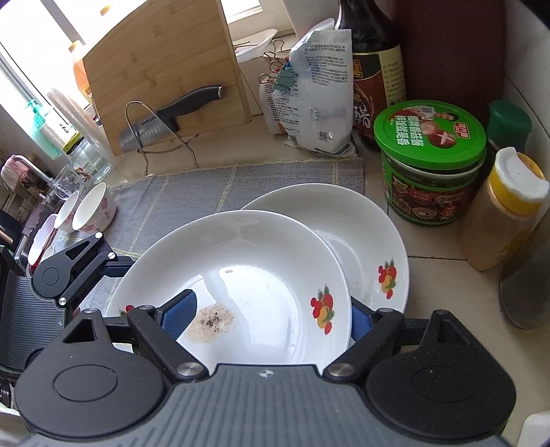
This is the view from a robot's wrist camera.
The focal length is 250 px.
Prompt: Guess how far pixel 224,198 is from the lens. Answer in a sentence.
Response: Seen from the camera, pixel 224,198 lies at a depth of 33.6 cm.

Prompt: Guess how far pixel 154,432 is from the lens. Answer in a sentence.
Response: Seen from the camera, pixel 154,432 lies at a depth of 3.5 cm.

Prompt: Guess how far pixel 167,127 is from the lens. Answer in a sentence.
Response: Seen from the camera, pixel 167,127 lies at a depth of 36.2 cm.

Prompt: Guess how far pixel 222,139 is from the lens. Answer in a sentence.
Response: Seen from the camera, pixel 222,139 lies at a depth of 42.3 cm.

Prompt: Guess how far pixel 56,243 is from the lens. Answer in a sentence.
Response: Seen from the camera, pixel 56,243 lies at a depth of 54.3 cm.

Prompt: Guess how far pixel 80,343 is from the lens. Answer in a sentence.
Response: Seen from the camera, pixel 80,343 lies at a depth of 5.6 cm.

